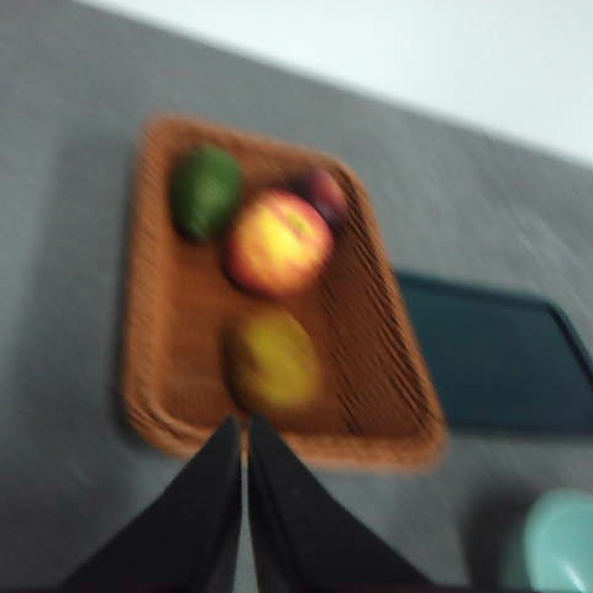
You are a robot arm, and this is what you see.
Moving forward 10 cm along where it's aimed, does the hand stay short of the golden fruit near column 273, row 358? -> Yes
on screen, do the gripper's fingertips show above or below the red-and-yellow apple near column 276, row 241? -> Below
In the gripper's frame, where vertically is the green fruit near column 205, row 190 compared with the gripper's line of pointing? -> 0.1 cm up
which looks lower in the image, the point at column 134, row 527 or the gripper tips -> The point at column 134, row 527
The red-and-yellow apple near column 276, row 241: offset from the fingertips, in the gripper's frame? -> 2.0 cm to the right / 2.7 cm down / 26.5 cm forward
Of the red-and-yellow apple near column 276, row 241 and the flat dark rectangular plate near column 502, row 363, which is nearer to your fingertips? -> The red-and-yellow apple
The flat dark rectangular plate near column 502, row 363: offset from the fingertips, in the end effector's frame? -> 22.5 cm to the right / 15.8 cm down / 34.0 cm forward
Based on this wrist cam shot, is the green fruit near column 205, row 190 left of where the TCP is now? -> Yes
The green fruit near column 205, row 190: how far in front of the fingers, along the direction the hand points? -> 30.4 cm
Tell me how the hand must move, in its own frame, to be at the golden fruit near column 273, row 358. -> 1.6 cm to the right / 8.2 cm down / 19.9 cm forward
